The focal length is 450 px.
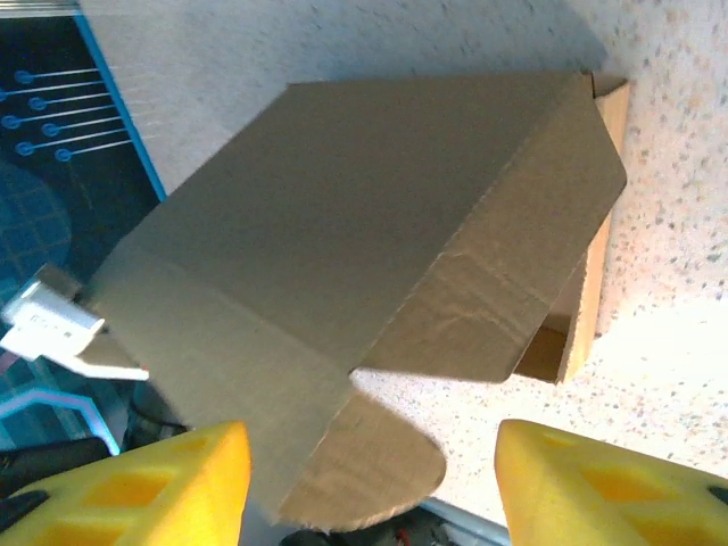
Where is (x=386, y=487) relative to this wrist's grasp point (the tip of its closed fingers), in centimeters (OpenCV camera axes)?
(0.4, 1.9, 2.0)

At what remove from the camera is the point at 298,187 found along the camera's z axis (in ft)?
0.638

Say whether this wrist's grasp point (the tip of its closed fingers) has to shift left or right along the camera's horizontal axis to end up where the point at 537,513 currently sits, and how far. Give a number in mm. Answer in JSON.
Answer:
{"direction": "right", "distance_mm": 27}

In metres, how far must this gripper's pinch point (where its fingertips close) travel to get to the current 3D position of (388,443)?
0.023

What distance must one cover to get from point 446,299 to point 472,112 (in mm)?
90

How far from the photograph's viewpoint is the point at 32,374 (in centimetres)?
58.7

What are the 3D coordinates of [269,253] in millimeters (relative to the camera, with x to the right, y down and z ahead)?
(-37, -9, 172)

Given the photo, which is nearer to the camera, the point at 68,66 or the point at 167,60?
the point at 167,60

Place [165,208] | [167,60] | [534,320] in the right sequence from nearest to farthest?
1. [534,320]
2. [165,208]
3. [167,60]

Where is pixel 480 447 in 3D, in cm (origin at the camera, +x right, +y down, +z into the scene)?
(9.3, 13.8, 36.0)

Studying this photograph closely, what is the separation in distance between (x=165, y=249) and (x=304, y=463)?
0.146 metres

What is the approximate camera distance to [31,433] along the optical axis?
0.582 m

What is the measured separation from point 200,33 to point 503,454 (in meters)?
0.455

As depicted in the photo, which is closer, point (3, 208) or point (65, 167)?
point (3, 208)

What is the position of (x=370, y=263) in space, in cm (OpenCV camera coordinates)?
(0.1, -0.5, 14.3)

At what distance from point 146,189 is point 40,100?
0.569 feet

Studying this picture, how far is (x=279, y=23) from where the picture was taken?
0.330m

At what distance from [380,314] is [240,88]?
34.9cm

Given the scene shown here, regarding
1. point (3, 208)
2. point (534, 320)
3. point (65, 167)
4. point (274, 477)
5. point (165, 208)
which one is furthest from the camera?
point (65, 167)

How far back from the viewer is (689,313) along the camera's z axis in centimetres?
20.8

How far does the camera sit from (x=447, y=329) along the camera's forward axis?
0.419 feet

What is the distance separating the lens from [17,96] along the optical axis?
599 millimetres

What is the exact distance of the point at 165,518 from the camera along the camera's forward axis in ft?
0.191

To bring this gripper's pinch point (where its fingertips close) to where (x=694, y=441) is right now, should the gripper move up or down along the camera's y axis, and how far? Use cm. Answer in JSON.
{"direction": "down", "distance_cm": 5.2}

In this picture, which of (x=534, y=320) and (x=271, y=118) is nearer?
(x=534, y=320)

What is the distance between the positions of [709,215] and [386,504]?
181 mm

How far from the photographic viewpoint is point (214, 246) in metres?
0.194
